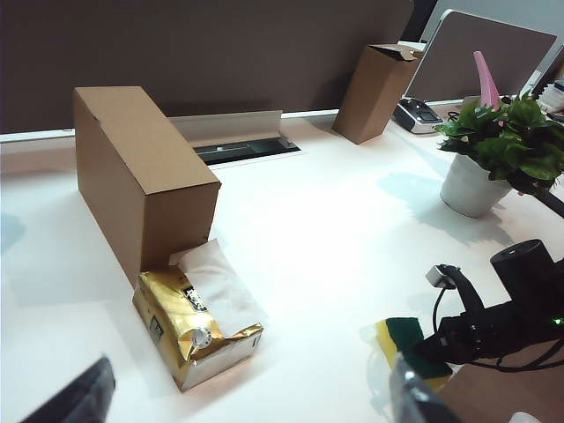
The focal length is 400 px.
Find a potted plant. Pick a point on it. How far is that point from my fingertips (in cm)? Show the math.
Where the fingertips would meet: pixel (250, 373), depth ≈ 9.5 cm
Potted plant: pixel (493, 154), depth ≈ 84.7 cm
Ahead = object depth - fingertip depth = 84.7 - 9.5 = 75.2 cm
Right of the fingertips ≈ 43.8 cm
Down from the fingertips ≈ -16.0 cm
Distance = sqrt(ahead^2 + right^2 + down^2) = sqrt(75.2^2 + 43.8^2 + (-16.0)^2) = 88.5 cm
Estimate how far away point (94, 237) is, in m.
0.57
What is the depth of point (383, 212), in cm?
87.5
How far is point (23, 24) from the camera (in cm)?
56.4
